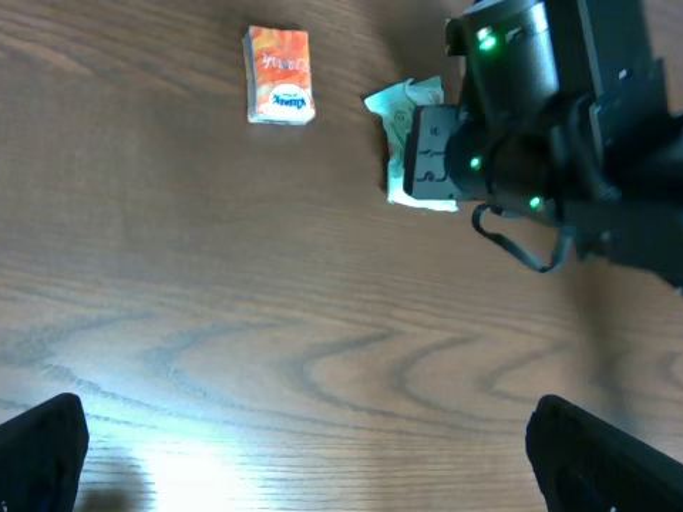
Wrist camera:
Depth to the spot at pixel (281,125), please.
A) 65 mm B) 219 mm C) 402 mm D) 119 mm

C

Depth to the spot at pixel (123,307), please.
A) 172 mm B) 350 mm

B

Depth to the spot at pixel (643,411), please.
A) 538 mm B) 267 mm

A

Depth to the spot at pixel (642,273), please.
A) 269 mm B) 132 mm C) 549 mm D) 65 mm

C

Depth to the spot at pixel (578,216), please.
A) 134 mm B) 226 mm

B

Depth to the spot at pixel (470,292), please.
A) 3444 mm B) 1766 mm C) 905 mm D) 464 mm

D

